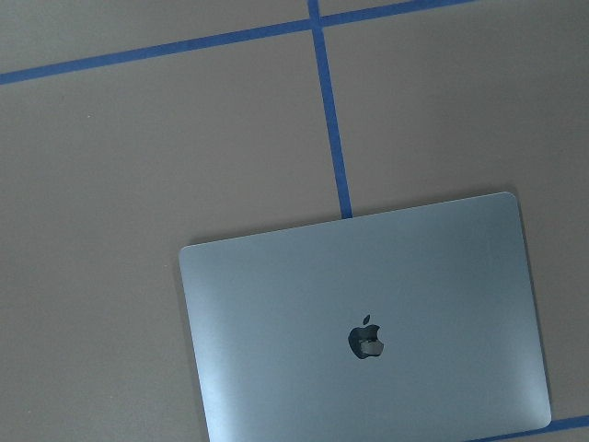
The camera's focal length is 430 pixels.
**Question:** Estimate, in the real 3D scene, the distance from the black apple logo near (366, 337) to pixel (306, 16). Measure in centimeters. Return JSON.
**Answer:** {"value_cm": 30.0}

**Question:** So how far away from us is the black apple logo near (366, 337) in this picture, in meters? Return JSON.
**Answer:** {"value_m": 0.389}

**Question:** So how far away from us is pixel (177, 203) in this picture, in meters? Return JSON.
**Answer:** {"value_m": 0.399}

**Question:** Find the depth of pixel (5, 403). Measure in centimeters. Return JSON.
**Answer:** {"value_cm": 40.5}

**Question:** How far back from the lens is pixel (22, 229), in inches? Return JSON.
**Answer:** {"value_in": 15.9}

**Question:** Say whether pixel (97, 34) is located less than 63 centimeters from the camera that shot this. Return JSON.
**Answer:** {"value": true}

